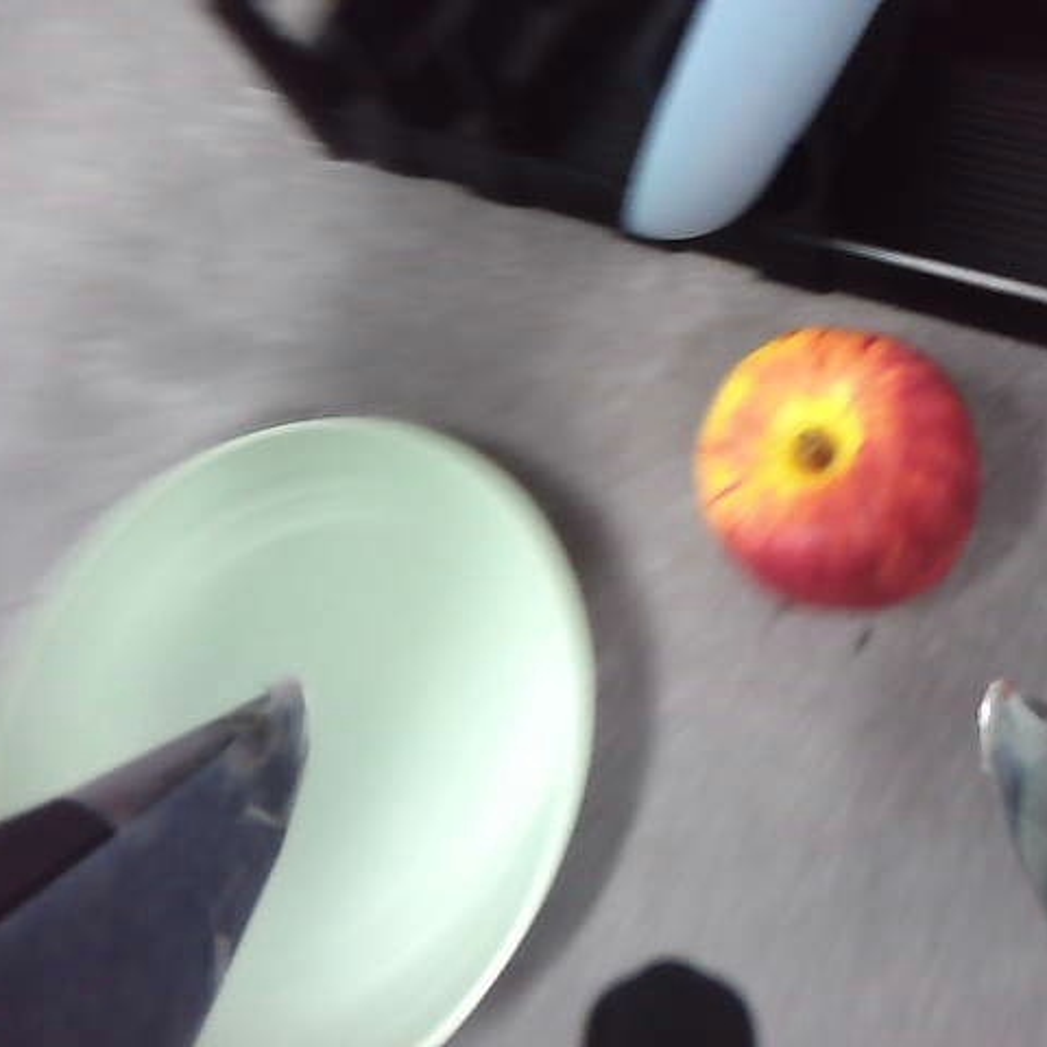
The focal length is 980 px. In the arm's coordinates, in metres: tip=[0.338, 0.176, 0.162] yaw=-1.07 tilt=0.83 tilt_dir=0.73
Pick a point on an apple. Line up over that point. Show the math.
Apple: pixel (838, 459)
Going straight down, the gripper lands at: (781, 843)
Offset right in the picture ≈ 0.025 m
Offset up in the picture ≈ 0.079 m
Picture right, in the arm's axes = (cos(yaw), sin(yaw)) = (cos(-1.07), sin(-1.07)) = (0.480, -0.877)
Picture up, in the arm's axes = (-sin(yaw), cos(yaw)) = (0.877, 0.480)
Move = offset right * picture right + offset up * picture up = 0.025 * (0.480, -0.877) + 0.079 * (0.877, 0.480) = (0.081, 0.016) m
Target = tip + move = (0.338, 0.176) + (0.081, 0.016) = (0.419, 0.192) m
Distance to move = sqrt(0.081^2 + 0.016^2) = 0.083 m
Lined up before the move (within 0.02 m)? 0.083 >= 0.02, so no
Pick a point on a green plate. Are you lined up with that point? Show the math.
Green plate: pixel (358, 557)
Going straight down, the gripper lands at: (781, 843)
Offset right in the picture ≈ -0.137 m
Offset up in the picture ≈ 0.095 m
Picture right, in the arm's axes = (cos(yaw), sin(yaw)) = (cos(-1.07), sin(-1.07)) = (0.480, -0.877)
Picture up, in the arm's axes = (-sin(yaw), cos(yaw)) = (0.877, 0.480)
Move = offset right * picture right + offset up * picture up = -0.137 * (0.480, -0.877) + 0.095 * (0.877, 0.480) = (0.018, 0.166) m
Target = tip + move = (0.338, 0.176) + (0.018, 0.166) = (0.356, 0.342) m
Distance to move = sqrt(0.018^2 + 0.166^2) = 0.167 m
Lined up (within 0.02 m)? 0.167 >= 0.02, so no
